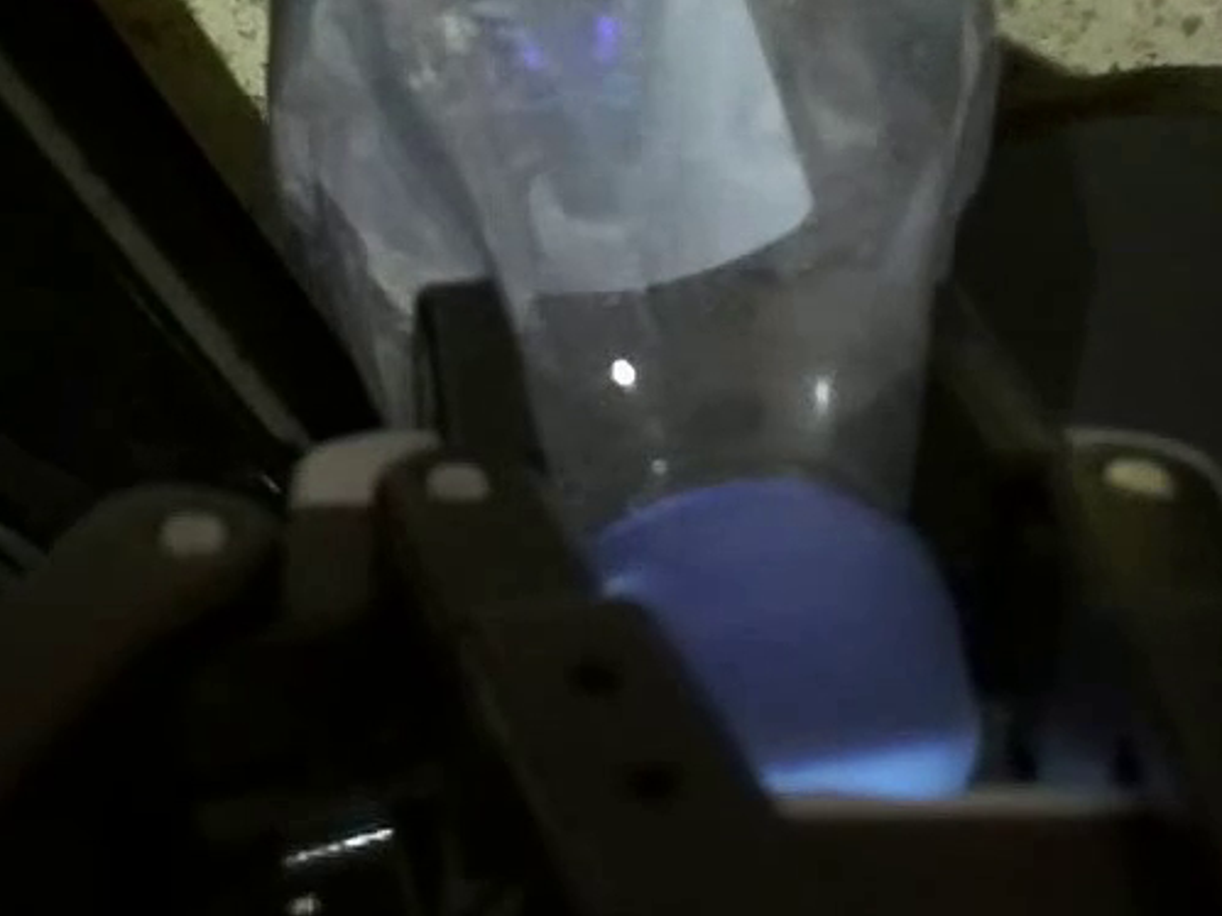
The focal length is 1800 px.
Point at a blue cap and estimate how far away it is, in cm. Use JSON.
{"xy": [787, 584], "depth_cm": 13.7}
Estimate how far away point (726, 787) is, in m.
0.088
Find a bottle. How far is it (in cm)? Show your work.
Pixel: (633, 52)
Edges: (270, 73), (992, 78)
Size in the image = √((992 - 270)² + (78 - 73)²) = 722 px
Real size ≈ 7.1 cm
Distance = focal length · real size / size in the image = 1800 · 7.1 / 722 = 17.7 cm
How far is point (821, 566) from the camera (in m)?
0.138
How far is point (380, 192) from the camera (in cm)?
17.5
